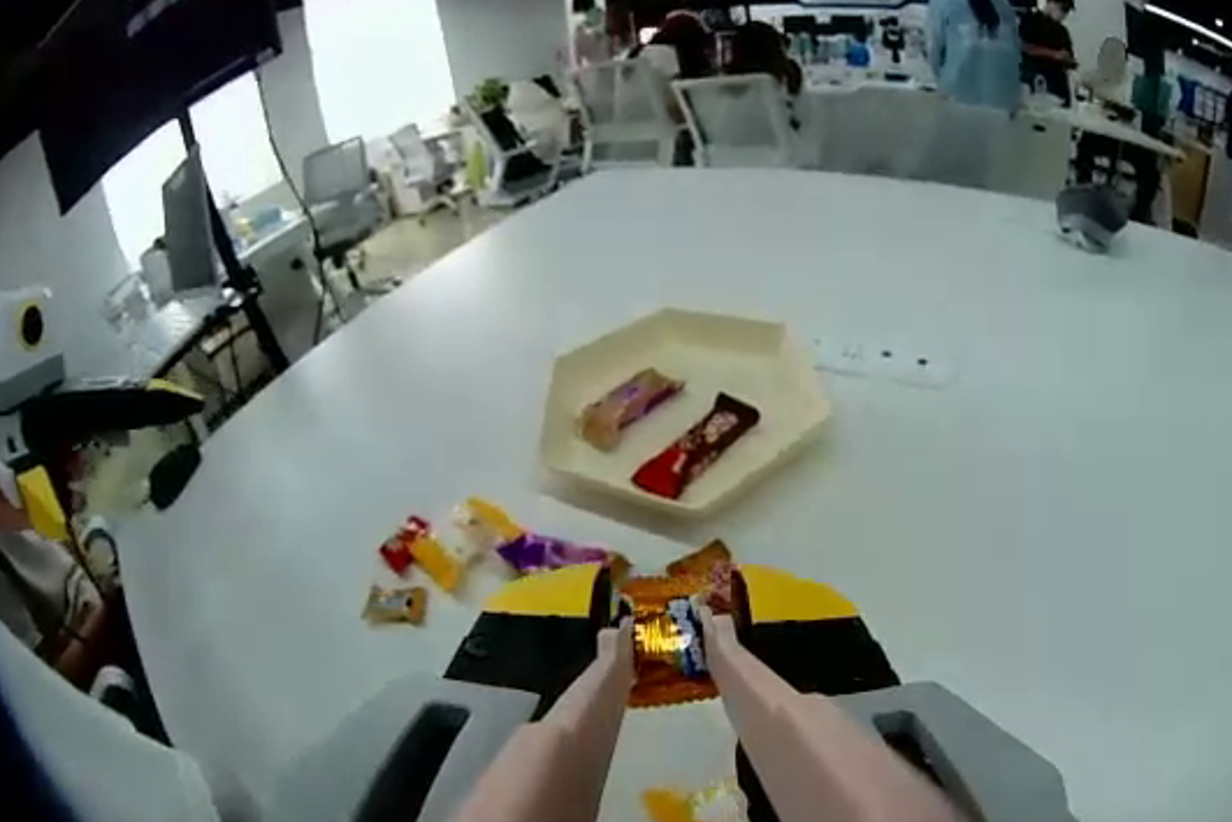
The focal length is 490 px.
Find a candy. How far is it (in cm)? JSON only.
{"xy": [648, 391], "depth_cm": 36.6}
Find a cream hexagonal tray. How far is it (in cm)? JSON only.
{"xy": [750, 358], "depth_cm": 40.8}
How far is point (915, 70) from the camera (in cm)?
466.8
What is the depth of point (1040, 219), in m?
0.63
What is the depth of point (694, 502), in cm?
28.9
